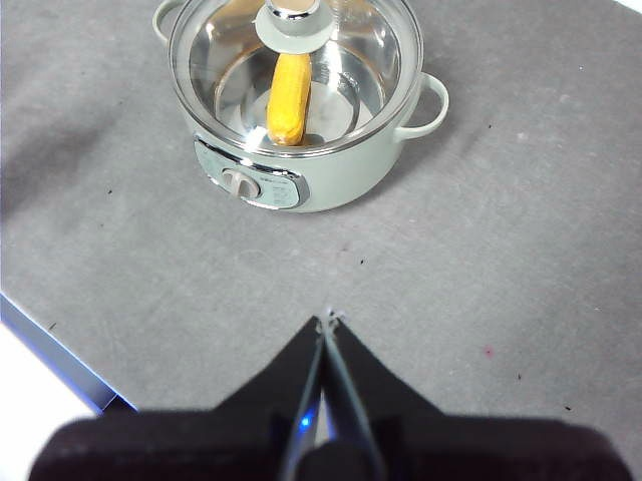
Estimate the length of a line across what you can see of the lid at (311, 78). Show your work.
Physical size ≈ 22.4 cm
Edge pixels: (174, 78), (417, 78)
Apparent size = 417 − 174 = 243 px
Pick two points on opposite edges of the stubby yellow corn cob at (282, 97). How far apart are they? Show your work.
Physical size ≈ 3.9 cm
Edge pixels: (269, 96), (306, 101)
Apparent size = √((306 − 269)² + (101 − 96)²) = 37 px
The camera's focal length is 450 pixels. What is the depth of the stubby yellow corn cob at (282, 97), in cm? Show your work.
Depth = focal length × physical size / apparent size = 450 × 3.9 / 37 = 47.4 cm
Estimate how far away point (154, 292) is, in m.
0.482
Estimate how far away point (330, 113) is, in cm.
53.4
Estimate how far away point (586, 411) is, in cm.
44.6
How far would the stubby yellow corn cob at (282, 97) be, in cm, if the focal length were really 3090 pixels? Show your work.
Depth = focal length × physical size / apparent size = 3090 × 3.9 / 37 = 325.7 cm
